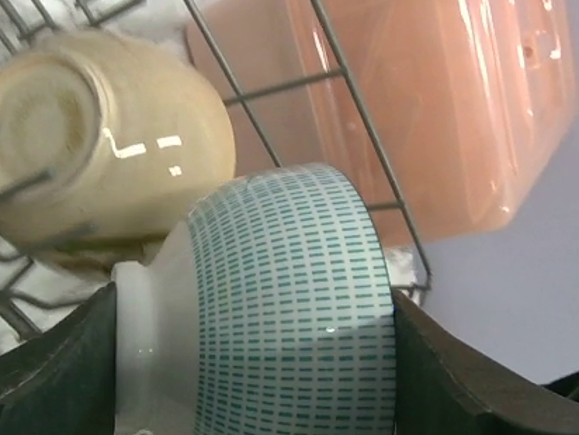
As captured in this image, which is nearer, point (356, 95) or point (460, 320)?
point (356, 95)

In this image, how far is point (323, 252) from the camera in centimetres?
12.8

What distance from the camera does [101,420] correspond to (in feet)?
0.417

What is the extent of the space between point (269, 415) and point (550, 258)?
0.668 meters

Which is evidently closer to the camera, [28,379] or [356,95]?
[28,379]

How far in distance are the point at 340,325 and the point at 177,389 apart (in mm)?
41

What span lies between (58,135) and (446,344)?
0.159m

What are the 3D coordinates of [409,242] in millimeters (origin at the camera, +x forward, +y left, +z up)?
(362, -79, -17)

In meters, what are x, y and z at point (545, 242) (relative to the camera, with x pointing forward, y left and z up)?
(0.696, -0.324, -0.032)

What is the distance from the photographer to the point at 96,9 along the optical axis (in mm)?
360

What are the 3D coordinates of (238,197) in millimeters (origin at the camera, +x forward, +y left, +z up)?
(145, 13, 5)

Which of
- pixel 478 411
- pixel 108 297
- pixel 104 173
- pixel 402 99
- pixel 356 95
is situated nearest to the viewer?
pixel 478 411

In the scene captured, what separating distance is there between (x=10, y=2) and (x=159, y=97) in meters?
0.164

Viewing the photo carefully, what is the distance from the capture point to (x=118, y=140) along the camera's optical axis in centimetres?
20.1

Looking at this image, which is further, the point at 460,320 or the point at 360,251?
the point at 460,320

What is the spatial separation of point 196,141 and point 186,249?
0.311 feet

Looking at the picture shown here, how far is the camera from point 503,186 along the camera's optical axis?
34.4cm

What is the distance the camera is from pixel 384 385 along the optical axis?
0.120 meters

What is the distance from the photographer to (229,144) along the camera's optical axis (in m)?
0.247

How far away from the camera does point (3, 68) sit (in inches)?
8.35

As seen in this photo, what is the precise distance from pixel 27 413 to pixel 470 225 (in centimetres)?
30.6

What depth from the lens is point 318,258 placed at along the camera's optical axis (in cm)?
12.8

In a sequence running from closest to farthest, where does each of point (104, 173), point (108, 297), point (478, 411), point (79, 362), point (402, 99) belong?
point (478, 411) → point (79, 362) → point (108, 297) → point (104, 173) → point (402, 99)
